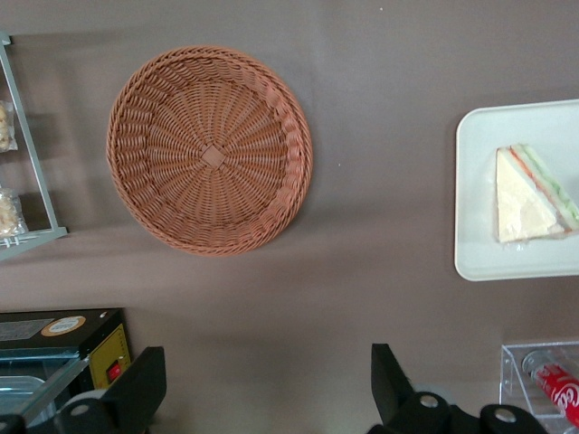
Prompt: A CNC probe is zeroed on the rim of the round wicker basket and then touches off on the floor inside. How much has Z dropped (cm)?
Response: 4.5

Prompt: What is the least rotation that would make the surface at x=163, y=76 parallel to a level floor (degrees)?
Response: 57

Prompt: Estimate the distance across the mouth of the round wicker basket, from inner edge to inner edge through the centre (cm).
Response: 27.6

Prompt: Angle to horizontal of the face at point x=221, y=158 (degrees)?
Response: 1

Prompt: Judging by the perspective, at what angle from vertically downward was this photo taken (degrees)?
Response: 13

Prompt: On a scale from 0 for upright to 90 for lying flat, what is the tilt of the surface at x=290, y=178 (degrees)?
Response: 34

